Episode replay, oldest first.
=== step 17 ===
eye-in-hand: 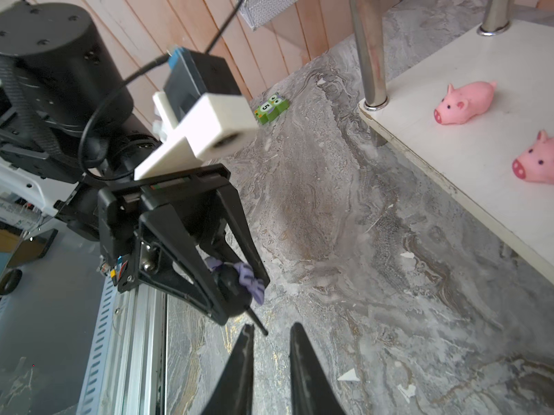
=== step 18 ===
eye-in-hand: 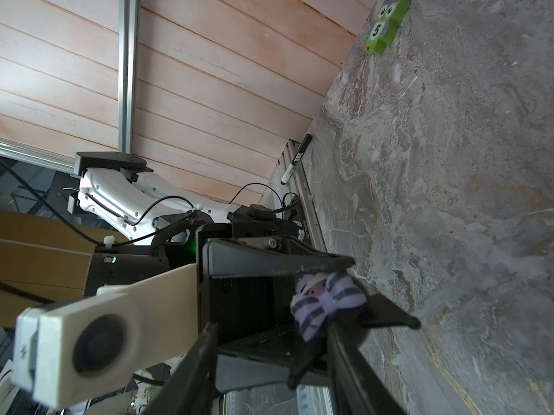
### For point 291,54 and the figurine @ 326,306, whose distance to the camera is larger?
point 291,54

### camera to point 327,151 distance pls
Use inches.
around 18.4 in

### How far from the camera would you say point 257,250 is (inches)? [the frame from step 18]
around 4.7 in

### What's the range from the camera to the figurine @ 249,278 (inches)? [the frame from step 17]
around 6.1 in

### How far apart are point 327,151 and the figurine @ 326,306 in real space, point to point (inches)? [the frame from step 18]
around 16.1 in

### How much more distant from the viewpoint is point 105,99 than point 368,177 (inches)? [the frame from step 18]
around 8.9 in

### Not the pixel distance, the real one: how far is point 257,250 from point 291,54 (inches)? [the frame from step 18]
around 22.4 in

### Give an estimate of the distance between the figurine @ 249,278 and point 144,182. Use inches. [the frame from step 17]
around 3.4 in

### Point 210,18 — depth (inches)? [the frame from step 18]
around 19.4 in

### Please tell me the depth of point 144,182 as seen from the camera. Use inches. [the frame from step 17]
around 5.6 in

